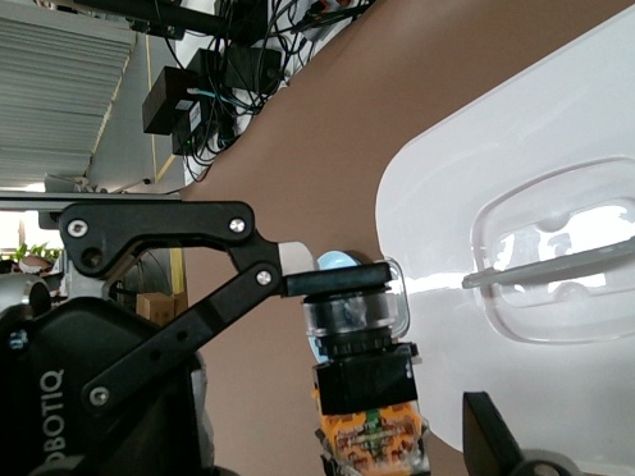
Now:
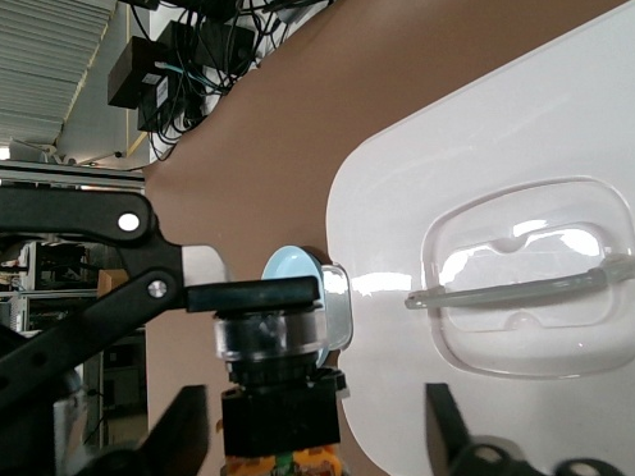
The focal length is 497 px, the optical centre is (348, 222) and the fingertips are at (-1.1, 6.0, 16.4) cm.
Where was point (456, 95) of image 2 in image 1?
[491, 94]
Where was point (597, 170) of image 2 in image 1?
[629, 149]
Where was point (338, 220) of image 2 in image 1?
[388, 217]
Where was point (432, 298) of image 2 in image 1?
[485, 277]
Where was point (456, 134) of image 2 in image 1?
[495, 129]
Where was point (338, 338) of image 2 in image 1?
[397, 325]
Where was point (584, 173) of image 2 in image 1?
[617, 153]
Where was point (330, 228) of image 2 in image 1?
[381, 225]
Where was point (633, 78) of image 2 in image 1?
out of view
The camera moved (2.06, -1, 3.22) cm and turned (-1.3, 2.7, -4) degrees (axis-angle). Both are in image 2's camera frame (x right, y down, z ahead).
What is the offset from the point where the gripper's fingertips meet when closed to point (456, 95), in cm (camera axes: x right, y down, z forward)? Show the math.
In image 1: (491, 94)
Lens distortion: small
With the camera's turn undone = (491, 94) rotated by (1.3, -2.7, 4) degrees = (476, 93)
Shift in x = 476 - 456 = 20 px
Pixels from centre = 476 - 348 = 128 px
Depth = (focal length × move right - pixels from centre × move ahead) / shift = (497 × 2.06 - 128 × 3.22) / 20 = (1023.82 - 412.16) / 20 = 611.66 / 20 = 30.6 cm
Right of the camera = (x - centre x) × depth / focal length = (456 - 348) × 30.6 / 497 = 6.6 cm
Down from the camera = (y - centre y) × depth / focal length = (95 - 222) × 30.6 / 497 = -7.8 cm
From the fingertips = (right, down, depth) - fingertips = (6.6, -7.8, 30.6) - (-1.1, 6.0, 16.4) = (7.7, -13.8, 14.2) cm
Between the fingers? no
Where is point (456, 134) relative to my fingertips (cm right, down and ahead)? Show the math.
In image 1: (495, 129)
Lens distortion: small
With the camera's turn undone = (495, 129) rotated by (1.3, -2.7, 4) degrees = (477, 128)
Shift in x = 477 - 456 = 21 px
Pixels from centre = 477 - 348 = 129 px
Depth = (focal length × move right - pixels from centre × move ahead) / shift = (497 × 2.06 - 129 × 3.22) / 21 = (1023.82 - 415.38) / 21 = 608.44 / 21 = 29.0 cm
Right of the camera = (x - centre x) × depth / focal length = (456 - 348) × 29.0 / 497 = 6.3 cm
Down from the camera = (y - centre y) × depth / focal length = (134 - 222) × 29.0 / 497 = -5.1 cm
From the fingertips = (right, down, depth) - fingertips = (6.3, -5.1, 29.0) - (-1.1, 6.0, 16.4) = (7.4, -11.1, 12.6) cm
Between the fingers? no
